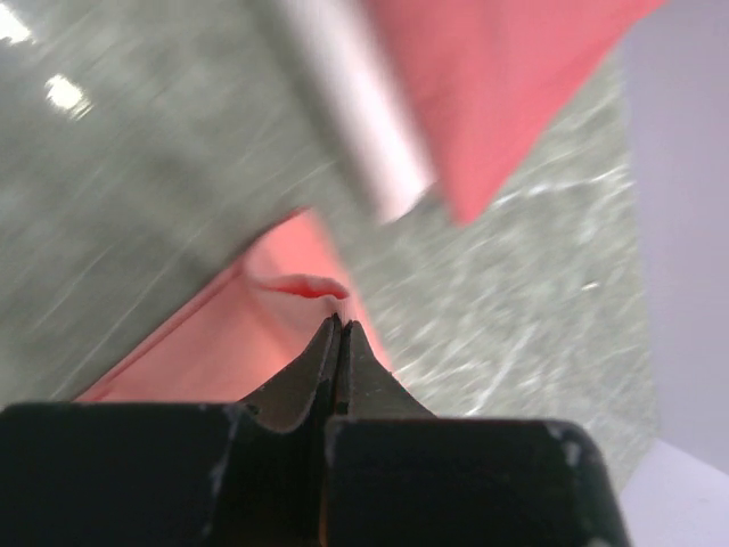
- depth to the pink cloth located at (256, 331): 20.5 centimeters
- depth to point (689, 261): 45.1 centimeters
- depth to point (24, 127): 14.3 centimeters
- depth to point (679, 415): 73.4 centimeters
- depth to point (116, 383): 18.6 centimeters
